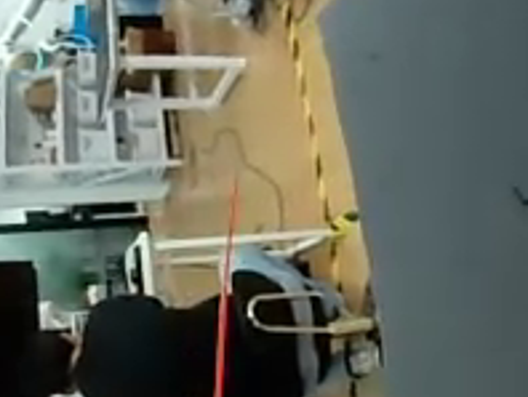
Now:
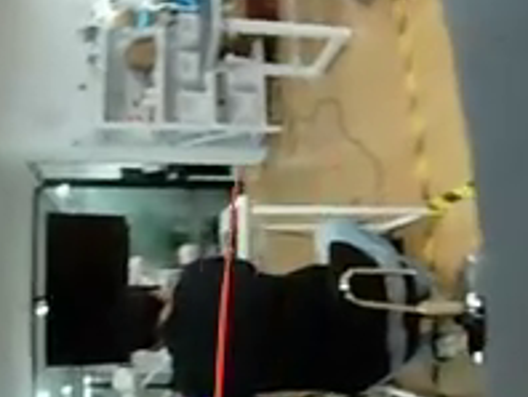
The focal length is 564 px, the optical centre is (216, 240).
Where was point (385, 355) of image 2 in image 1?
[298, 378]
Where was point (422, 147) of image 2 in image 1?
[321, 170]
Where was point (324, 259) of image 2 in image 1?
[228, 289]
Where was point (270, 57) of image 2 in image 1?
[168, 91]
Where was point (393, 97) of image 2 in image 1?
[290, 122]
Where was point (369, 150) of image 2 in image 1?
[269, 177]
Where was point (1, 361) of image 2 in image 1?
out of view
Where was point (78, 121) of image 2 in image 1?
out of view
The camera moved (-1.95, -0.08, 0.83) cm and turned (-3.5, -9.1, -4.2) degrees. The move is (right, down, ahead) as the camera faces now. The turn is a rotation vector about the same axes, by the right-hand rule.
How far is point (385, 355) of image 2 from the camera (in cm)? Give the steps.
Match in image 1: (298, 378)
Lens distortion: too large to triangulate
Estimated depth ≈ 144.3 cm
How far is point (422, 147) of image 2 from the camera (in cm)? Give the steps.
Match in image 1: (321, 170)
Lens distortion: too large to triangulate
Estimated depth ≈ 207.8 cm
